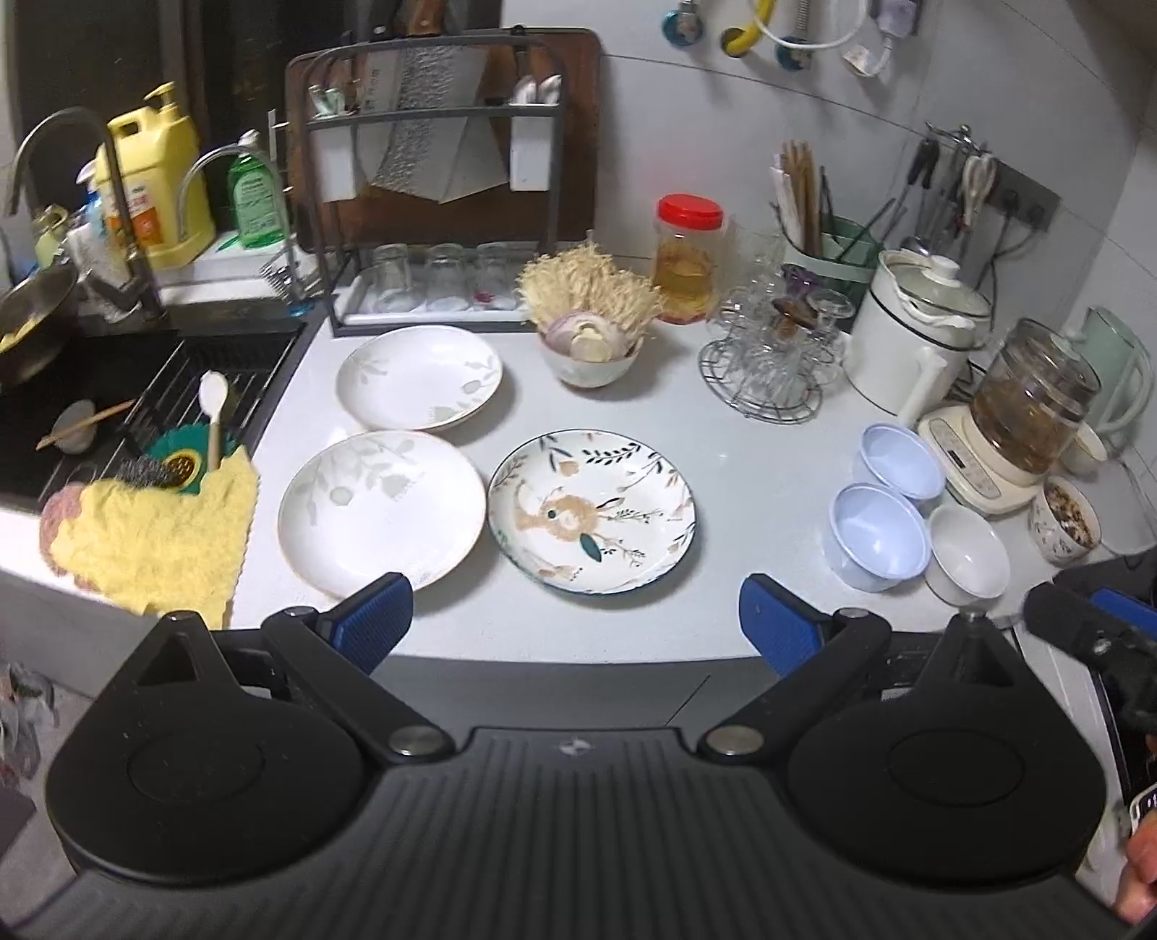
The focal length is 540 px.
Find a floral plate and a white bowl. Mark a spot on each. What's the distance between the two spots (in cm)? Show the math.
Floral plate: at (588, 510), depth ≈ 48.8 cm
White bowl: at (894, 458), depth ≈ 57.5 cm
Difference across the image ≈ 37.7 cm
Depth difference = 57.5 − 48.8 = 8.7 cm
Straight-line distance = √(difference across the image² + depth difference²) = √(37.7² + 8.7²) = 38.7 cm
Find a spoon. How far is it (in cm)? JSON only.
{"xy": [215, 386], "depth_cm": 63.1}
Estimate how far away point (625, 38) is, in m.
0.54
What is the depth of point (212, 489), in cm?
46.7
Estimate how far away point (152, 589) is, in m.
0.37
